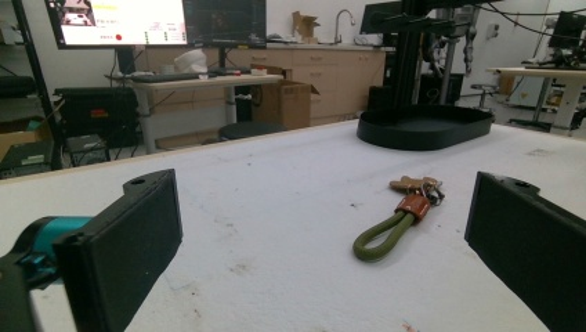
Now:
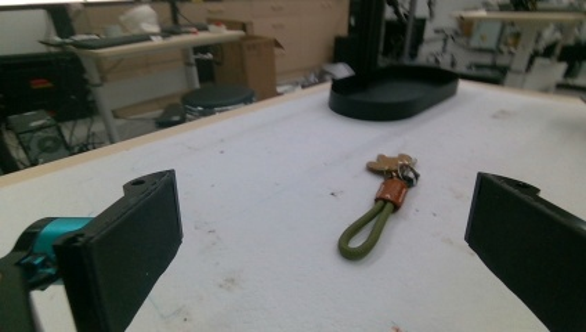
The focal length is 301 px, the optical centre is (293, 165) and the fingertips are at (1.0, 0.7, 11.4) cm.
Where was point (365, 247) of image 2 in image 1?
[380, 249]
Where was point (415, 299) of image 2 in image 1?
[430, 302]
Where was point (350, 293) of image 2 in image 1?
[361, 290]
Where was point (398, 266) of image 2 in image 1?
[415, 271]
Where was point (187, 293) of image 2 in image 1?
[198, 272]
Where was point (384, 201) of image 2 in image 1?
[405, 212]
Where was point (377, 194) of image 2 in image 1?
[398, 206]
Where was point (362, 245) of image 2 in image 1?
[378, 247]
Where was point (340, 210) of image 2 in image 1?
[359, 219]
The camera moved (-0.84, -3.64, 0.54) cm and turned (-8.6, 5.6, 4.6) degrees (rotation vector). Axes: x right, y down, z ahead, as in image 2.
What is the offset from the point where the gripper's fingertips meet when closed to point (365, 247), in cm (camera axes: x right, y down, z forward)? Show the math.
Same point in image 1: (380, 249)
Lens distortion: small
Without the rotation = (380, 249) rotated by (8.6, -5.6, -4.6) degrees = (351, 195)
Parallax in y = 195 − 247 = -52 px
Pixels from centre = 195 − 165 = 30 px
Depth = (focal length × move down − pixels from centre × move ahead) / parallax = (301 × (-3.64) − 30 × 0.54) / (-52) = (-1095.64 − 16.2) / (-52) = -1111.84 / (-52) = 21.4 cm
Right of the camera = (x − centre x) × depth / focal length = (365 − 293) × 21.4 / 301 = 5.1 cm
Down from the camera = (y − centre y) × depth / focal length = (247 − 165) × 21.4 / 301 = 5.8 cm
Offset = (right, down, depth) − fingertips = (5.1, 5.8, 21.4) − (1.0, 0.7, 11.4) = (4.1, 5.1, 10.0) cm
If I closed now, would that point be between the fingertips? no
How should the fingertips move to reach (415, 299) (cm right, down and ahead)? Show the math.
Same point in image 1: (430, 302)
Lens distortion: small
Without the rotation = (430, 302) rotated by (8.6, -5.6, -4.6) degrees = (398, 237)
Parallax in y = 237 − 299 = -62 px
Pixels from centre = 237 − 165 = 72 px
Depth = (focal length × move down − pixels from centre × move ahead) / parallax = (301 × (-3.64) − 72 × 0.54) / (-62) = (-1095.64 − 38.88) / (-62) = -1134.52 / (-62) = 18.3 cm
Right of the camera = (x − centre x) × depth / focal length = (415 − 293) × 18.3 / 301 = 7.4 cm
Down from the camera = (y − centre y) × depth / focal length = (299 − 165) × 18.3 / 301 = 8.1 cm
Offset = (right, down, depth) − fingertips = (7.4, 8.1, 18.3) − (1.0, 0.7, 11.4) = (6.4, 7.4, 6.9) cm
If I closed now, would that point be between the fingertips? no
